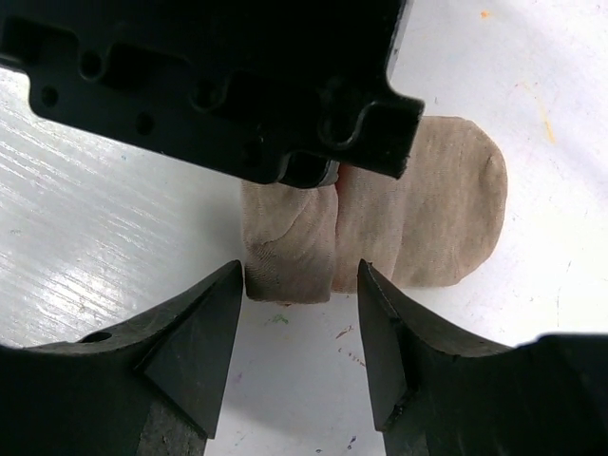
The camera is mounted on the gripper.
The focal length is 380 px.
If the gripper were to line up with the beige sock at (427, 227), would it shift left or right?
Right

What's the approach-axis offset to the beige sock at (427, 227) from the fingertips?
Around 2.9 cm

